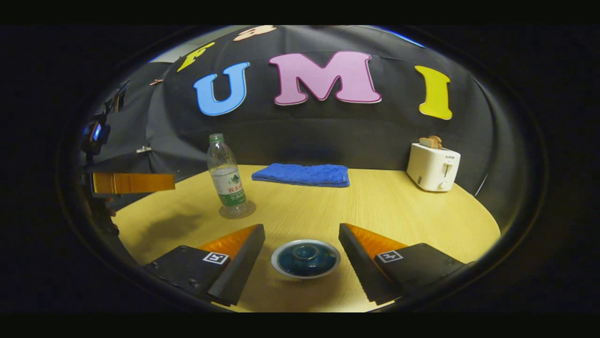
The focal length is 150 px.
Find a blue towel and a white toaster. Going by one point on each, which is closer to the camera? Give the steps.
Blue towel: pixel (328, 175), depth ≈ 52.7 cm
White toaster: pixel (425, 174), depth ≈ 36.2 cm
Comparison: 36.2 < 52.7
Closer to the camera: white toaster
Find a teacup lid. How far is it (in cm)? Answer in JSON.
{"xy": [305, 259], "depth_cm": 15.2}
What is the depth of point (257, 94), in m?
0.517
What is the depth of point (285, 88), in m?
0.484
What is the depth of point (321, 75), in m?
0.431
